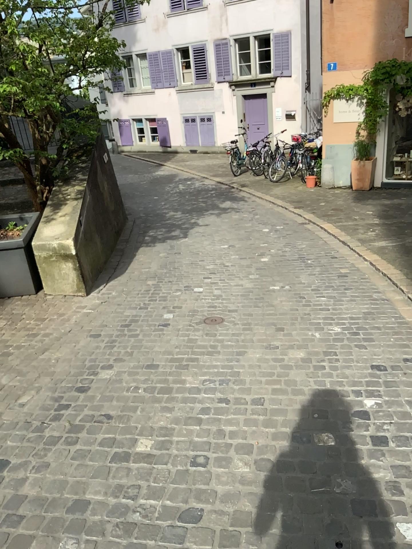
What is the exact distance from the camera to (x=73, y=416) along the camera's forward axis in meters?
2.64

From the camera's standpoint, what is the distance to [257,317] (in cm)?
383

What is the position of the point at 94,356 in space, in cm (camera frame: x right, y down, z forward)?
(-80, 64, 334)

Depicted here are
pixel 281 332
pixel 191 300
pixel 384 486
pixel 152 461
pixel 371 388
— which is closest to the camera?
pixel 384 486

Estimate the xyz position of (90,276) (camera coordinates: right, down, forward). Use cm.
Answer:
(-118, 8, 470)

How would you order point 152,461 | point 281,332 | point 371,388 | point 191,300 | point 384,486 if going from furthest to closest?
point 191,300, point 281,332, point 371,388, point 152,461, point 384,486

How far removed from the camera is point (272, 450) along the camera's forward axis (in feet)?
7.34

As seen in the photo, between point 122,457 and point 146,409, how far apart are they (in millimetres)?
398

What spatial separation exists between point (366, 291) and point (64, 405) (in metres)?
2.89

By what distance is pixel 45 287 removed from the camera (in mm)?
4547

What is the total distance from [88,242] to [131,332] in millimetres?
1524

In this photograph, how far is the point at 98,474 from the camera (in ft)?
7.13

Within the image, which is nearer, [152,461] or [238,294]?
[152,461]

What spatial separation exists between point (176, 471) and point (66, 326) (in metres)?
2.07

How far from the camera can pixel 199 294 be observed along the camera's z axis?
445 cm

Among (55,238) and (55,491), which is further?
(55,238)

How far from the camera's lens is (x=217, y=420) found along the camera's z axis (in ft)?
8.22

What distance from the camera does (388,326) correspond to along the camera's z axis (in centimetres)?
352

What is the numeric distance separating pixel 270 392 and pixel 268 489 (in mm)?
769

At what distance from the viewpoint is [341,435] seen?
230 centimetres

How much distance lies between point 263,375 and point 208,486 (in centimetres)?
99

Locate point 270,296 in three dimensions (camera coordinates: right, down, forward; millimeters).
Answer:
(611, 257, 4297)
